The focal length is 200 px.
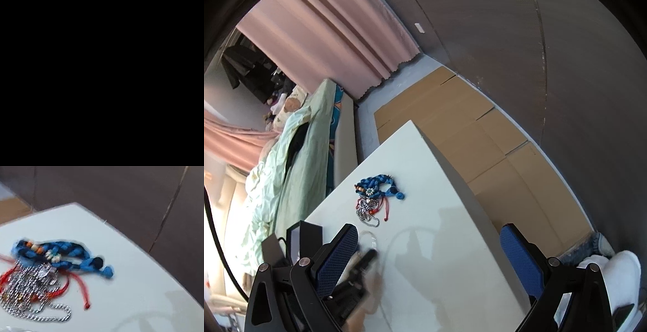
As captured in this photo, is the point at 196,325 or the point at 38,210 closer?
the point at 196,325

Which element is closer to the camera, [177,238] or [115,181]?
[177,238]

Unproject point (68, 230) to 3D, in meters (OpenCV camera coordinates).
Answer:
(-0.038, -0.022, 0.229)

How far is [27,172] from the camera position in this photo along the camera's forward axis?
3.388 feet

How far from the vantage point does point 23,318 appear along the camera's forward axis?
0.426 feet

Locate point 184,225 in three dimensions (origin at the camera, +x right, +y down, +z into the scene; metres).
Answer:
(0.235, -0.081, 0.526)

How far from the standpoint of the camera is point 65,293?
15.8cm

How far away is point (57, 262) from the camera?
0.16 metres

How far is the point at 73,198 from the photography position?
84.0cm

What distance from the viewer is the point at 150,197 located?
0.58m

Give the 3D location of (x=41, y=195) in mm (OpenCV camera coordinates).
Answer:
(-302, -302, 1012)

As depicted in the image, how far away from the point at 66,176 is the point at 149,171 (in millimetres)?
403

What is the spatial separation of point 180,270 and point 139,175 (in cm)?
30.8

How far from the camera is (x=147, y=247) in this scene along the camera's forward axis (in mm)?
641

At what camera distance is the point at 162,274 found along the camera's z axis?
214 mm

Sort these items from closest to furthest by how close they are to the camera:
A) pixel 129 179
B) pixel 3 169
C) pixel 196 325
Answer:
pixel 196 325, pixel 129 179, pixel 3 169

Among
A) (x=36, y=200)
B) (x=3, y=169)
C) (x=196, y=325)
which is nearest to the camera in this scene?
(x=196, y=325)

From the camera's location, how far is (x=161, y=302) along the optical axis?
182 millimetres

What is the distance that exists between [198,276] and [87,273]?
45.1 cm

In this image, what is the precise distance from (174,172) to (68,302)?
49.9 centimetres

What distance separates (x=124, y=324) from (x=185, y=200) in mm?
461

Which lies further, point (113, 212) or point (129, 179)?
point (113, 212)

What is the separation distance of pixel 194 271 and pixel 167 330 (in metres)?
0.43
